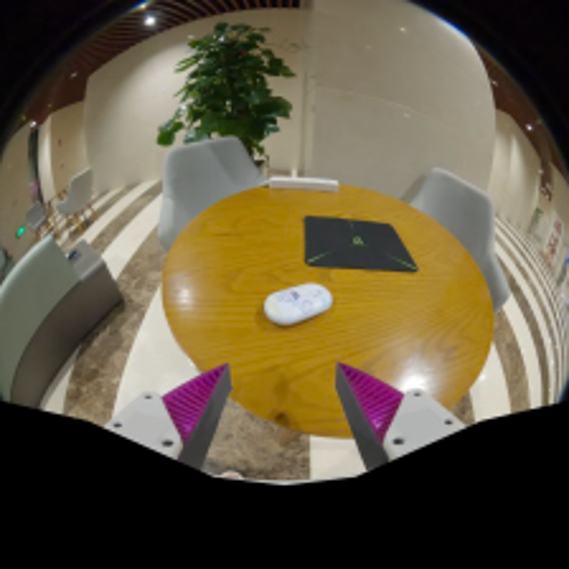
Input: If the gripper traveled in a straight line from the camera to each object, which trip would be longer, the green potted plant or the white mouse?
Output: The green potted plant
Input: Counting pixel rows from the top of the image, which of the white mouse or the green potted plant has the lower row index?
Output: The green potted plant
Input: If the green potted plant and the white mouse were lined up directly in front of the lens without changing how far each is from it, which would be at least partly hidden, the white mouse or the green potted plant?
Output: The green potted plant
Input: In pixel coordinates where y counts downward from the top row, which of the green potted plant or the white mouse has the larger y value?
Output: The white mouse
